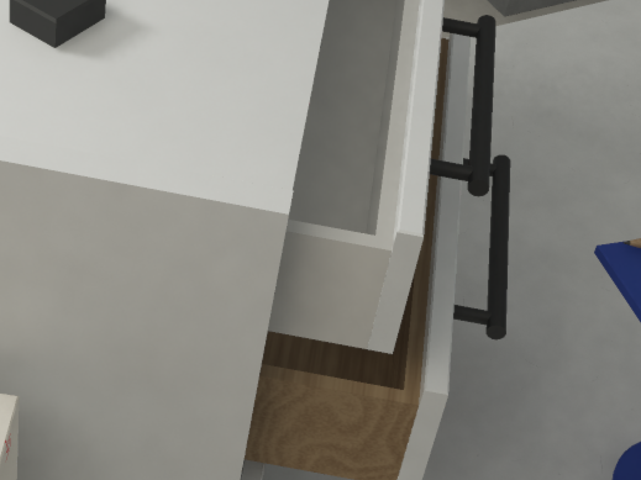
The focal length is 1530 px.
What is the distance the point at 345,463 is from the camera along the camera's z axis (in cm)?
77.9

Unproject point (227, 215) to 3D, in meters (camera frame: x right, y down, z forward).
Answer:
(-0.039, -0.010, 0.642)

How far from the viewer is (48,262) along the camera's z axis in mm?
671

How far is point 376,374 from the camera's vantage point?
839 mm

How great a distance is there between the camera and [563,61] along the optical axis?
129.8cm

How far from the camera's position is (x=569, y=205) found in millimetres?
1157

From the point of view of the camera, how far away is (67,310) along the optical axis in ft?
2.265

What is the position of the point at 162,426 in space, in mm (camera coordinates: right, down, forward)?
(-76, 90, 736)

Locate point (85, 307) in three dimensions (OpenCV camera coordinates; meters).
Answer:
(-0.106, 0.031, 0.688)

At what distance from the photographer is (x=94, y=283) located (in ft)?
2.221

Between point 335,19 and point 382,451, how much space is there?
0.924ft

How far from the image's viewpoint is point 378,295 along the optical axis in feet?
2.291

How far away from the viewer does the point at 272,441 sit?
2.538 ft
